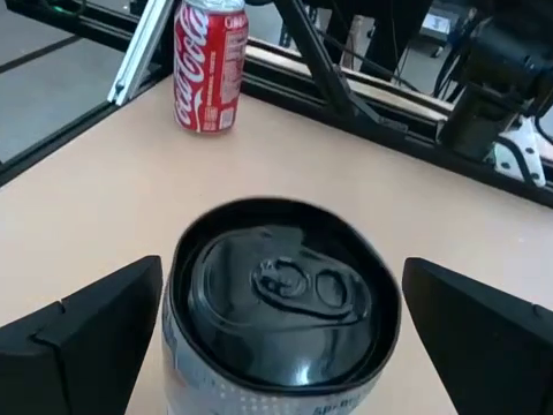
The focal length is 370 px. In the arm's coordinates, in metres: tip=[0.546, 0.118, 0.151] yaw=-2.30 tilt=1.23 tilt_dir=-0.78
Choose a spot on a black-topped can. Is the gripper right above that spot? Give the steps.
Black-topped can: pixel (282, 304)
Spot straight below the gripper: (285, 272)
Error right in the picture ≈ -0.003 m
Error up in the picture ≈ -0.016 m
Picture right, in the arm's axes = (cos(yaw), sin(yaw)) = (cos(-2.30), sin(-2.30)) = (-0.666, -0.746)
Picture up, in the arm's axes = (-sin(yaw), cos(yaw)) = (0.746, -0.666)
Move = error right × picture right + error up × picture up = -0.003 × (-0.666, -0.746) + (-0.016) × (0.746, -0.666) = (-0.010, 0.013) m
Goal = tip + move = (0.546, 0.118) + (-0.010, 0.013) = (0.536, 0.131) m
Distance to move = √((-0.010)² + 0.013²) = 0.016 m
Lined up (within 0.02 m)? 0.016 < 0.02, so yes
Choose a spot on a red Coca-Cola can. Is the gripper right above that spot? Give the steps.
Red Coca-Cola can: pixel (211, 22)
Spot straight below the gripper: (285, 272)
Error right in the picture ≈ -0.043 m
Error up in the picture ≈ 0.264 m
Picture right, in the arm's axes = (cos(yaw), sin(yaw)) = (cos(-2.30), sin(-2.30)) = (-0.666, -0.746)
Picture up, in the arm's axes = (-sin(yaw), cos(yaw)) = (0.746, -0.666)
Move = error right × picture right + error up × picture up = -0.043 × (-0.666, -0.746) + 0.264 × (0.746, -0.666) = (0.226, -0.144) m
Goal = tip + move = (0.546, 0.118) + (0.226, -0.144) = (0.772, -0.026) m
Distance to move = √(0.226² + (-0.144)²) = 0.268 m
Lined up (within 0.02 m)? 0.268 ≥ 0.02, so no
